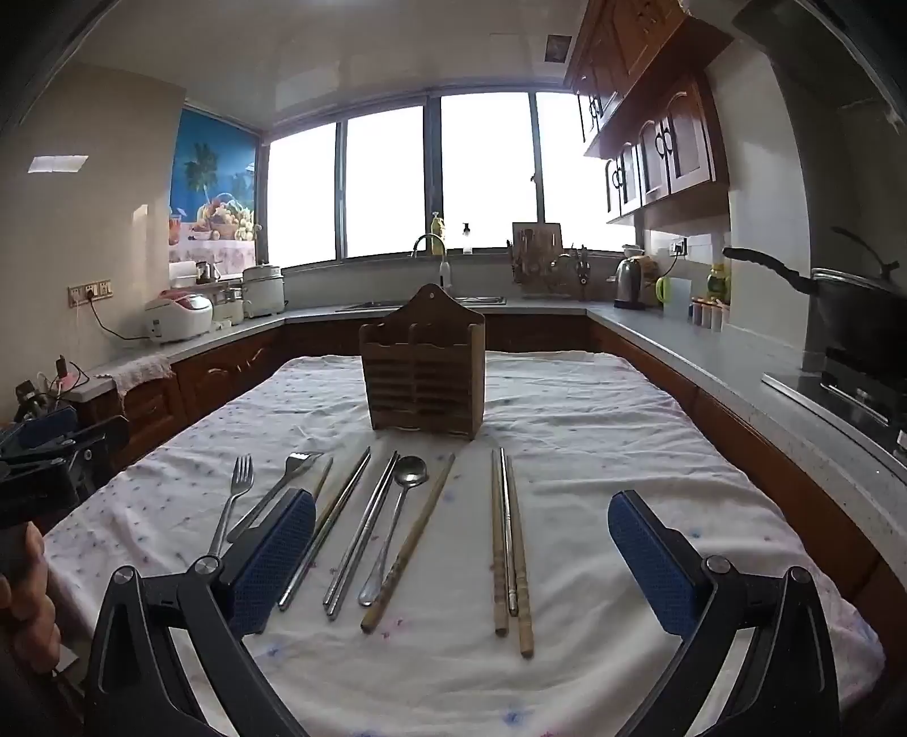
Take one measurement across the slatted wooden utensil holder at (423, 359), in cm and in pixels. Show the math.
Actual size ≈ 19.1 cm
Edges: (420, 429), (423, 286)
Apparent size = sqrt((423 - 420)^2 + (429 - 286)^2) = 143 px
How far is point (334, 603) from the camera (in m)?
0.190
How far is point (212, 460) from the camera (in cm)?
36.6
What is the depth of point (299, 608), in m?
0.185
